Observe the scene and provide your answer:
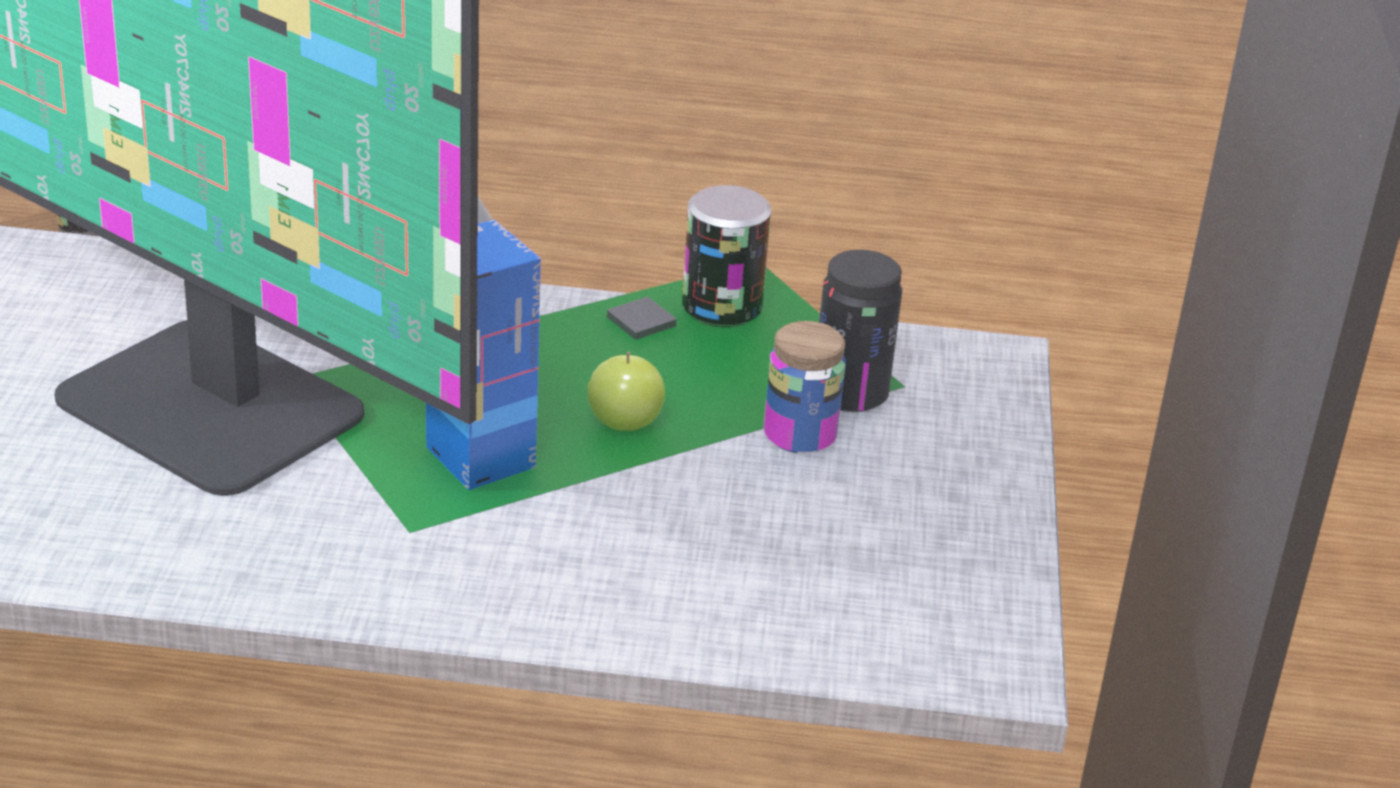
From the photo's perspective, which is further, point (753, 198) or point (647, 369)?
point (753, 198)

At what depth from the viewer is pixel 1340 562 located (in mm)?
3253

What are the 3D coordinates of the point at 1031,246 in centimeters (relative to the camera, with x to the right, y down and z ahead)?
(59.9, -26.6, 399.0)

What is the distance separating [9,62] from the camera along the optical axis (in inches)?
71.04

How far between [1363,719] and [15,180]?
1.93 m

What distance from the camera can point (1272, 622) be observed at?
1.50 metres

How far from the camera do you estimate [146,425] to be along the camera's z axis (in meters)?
1.80

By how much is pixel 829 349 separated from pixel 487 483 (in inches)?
11.70

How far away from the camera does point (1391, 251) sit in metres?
1.34

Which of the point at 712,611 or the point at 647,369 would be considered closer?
the point at 712,611

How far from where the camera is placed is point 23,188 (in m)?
1.87

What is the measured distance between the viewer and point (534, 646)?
161.6 centimetres

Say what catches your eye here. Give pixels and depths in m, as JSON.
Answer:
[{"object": "jar", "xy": [805, 387], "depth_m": 1.797}, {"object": "monitor", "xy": [259, 206], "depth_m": 1.680}]

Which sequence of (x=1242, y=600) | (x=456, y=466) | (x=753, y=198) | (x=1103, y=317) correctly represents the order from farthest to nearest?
(x=1103, y=317) → (x=753, y=198) → (x=456, y=466) → (x=1242, y=600)

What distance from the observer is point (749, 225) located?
1.94 meters

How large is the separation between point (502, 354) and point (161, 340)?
365 millimetres

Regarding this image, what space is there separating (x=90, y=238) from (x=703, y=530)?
2.302 ft

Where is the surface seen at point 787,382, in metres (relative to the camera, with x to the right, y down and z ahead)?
(0.071, -0.009, 1.801)
